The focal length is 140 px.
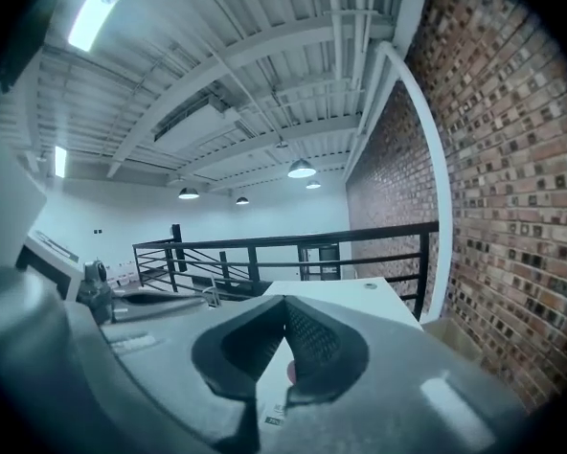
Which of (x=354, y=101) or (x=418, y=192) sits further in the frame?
(x=354, y=101)

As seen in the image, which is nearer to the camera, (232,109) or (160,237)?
(232,109)

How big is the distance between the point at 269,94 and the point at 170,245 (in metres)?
2.38

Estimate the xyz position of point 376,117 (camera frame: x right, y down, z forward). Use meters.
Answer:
(1.354, -1.589, 1.581)

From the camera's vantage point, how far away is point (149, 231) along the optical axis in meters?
3.39

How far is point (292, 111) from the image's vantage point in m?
2.17

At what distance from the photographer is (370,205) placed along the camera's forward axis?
281.4 centimetres

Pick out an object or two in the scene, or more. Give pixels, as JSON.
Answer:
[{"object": "pack", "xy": [281, 384]}]

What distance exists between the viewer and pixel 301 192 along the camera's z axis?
590.0cm

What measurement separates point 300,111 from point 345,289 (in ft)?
9.24

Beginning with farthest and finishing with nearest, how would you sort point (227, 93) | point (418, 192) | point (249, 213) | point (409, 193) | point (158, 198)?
1. point (249, 213)
2. point (158, 198)
3. point (227, 93)
4. point (409, 193)
5. point (418, 192)

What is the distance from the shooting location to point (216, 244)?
1.34 metres

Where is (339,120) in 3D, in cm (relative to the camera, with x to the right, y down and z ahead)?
(108.2, -206.8, 232.6)

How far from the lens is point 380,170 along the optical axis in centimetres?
196.9

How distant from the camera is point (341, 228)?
18.811 feet

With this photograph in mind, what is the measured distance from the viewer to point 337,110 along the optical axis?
2.14 meters

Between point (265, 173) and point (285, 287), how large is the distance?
470.4 cm

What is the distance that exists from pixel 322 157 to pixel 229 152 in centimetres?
288.3
